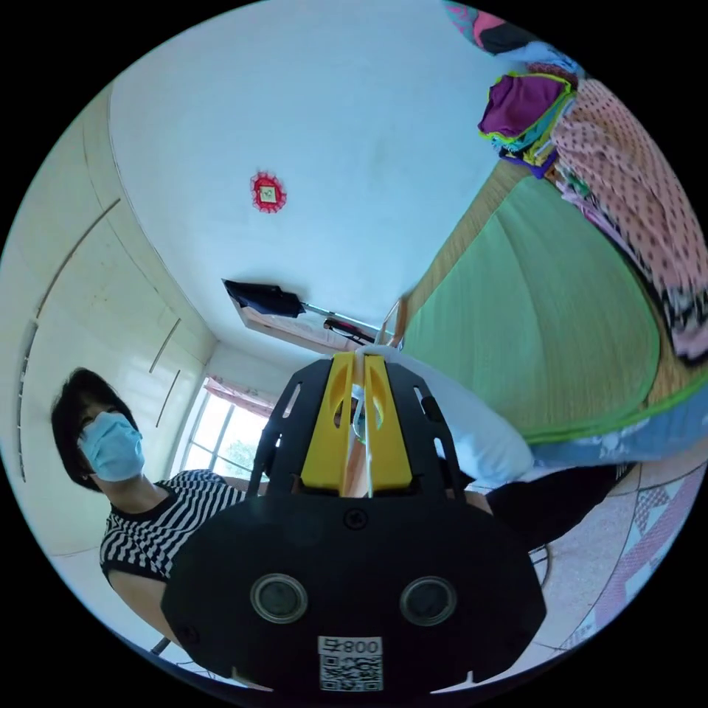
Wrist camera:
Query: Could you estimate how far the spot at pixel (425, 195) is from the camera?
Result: Approximately 101.6 centimetres.
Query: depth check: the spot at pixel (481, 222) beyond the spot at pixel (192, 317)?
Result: Nope.
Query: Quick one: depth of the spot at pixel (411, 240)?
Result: Approximately 134.4 centimetres.
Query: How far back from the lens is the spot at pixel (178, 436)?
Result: Approximately 328.0 centimetres.
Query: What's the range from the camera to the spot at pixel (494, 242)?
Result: Approximately 72.7 centimetres.
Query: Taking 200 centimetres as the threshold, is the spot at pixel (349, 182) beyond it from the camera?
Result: Nope.
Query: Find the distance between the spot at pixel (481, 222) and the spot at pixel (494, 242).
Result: Approximately 23.4 centimetres.
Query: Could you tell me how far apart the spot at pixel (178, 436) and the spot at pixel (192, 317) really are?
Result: Approximately 257.8 centimetres.
